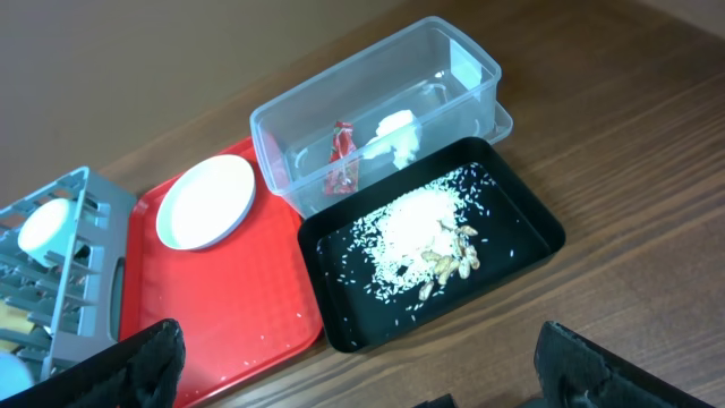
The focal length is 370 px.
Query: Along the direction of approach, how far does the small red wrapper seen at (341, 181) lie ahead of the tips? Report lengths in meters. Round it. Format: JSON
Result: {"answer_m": 0.36}
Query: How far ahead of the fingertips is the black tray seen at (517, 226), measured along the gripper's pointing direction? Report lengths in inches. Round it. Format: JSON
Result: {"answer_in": 12}
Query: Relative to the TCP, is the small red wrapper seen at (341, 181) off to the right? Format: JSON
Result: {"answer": false}
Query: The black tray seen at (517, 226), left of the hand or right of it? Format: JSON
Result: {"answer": "right"}
